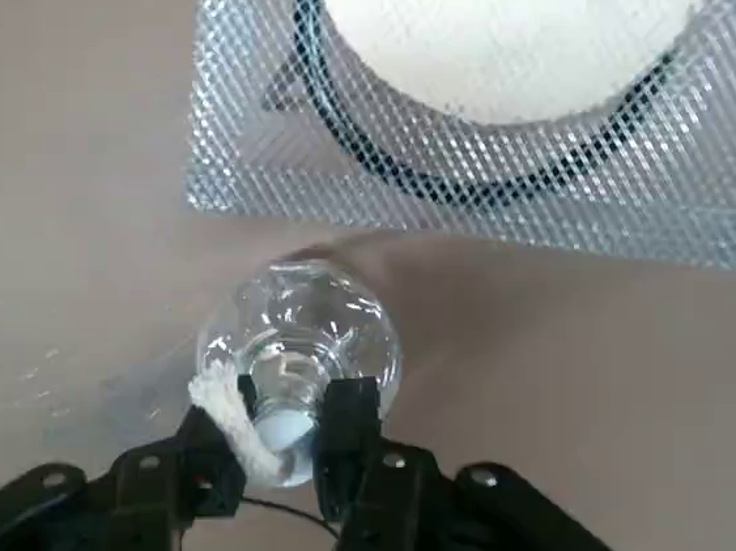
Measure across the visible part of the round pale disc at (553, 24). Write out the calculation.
Actual span ≈ 7.3 cm
Opposite edges: (335, 24), (685, 24)
Span in pixels = 685 − 335 = 350 px
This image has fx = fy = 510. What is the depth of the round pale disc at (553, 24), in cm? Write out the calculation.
Depth = focal length × actual span / span in pixels = 510 × 7.3 / 350 = 10.6 cm
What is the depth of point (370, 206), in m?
0.113
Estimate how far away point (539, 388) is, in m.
0.250
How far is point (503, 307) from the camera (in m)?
0.245
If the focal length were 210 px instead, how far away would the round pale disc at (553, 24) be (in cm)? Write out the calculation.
Depth = focal length × actual span / span in pixels = 210 × 7.3 / 350 = 4.4 cm
